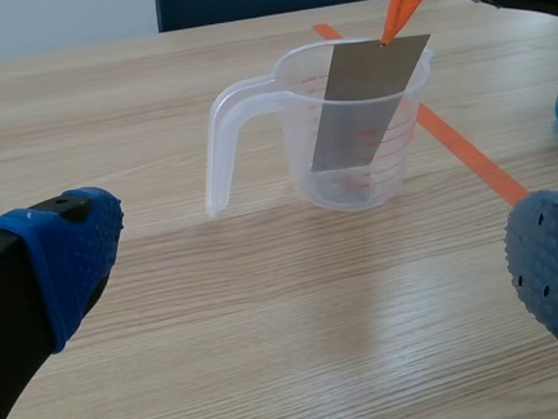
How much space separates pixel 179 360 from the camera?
0.251 metres

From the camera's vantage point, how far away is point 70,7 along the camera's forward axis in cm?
109.6

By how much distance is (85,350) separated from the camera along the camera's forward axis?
25.7 centimetres

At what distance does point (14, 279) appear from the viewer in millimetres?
82

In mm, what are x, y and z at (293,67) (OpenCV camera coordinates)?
(9, -92, 331)

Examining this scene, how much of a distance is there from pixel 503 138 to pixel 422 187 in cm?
9.8

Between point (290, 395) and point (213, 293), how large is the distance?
0.255 feet

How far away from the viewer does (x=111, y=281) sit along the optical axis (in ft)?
0.972

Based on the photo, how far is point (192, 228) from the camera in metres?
0.331

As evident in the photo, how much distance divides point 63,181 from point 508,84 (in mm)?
401

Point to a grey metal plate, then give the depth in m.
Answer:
[371,72], 0.257 m

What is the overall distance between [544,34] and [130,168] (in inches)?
18.87

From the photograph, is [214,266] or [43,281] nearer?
[43,281]

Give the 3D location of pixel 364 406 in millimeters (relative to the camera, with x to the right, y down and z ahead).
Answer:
(38, 89, 227)

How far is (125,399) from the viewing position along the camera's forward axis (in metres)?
0.234

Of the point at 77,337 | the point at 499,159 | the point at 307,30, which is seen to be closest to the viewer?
the point at 77,337

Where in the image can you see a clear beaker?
[329, 133]

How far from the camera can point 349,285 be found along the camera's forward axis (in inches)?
11.28

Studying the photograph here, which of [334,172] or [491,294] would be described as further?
[334,172]
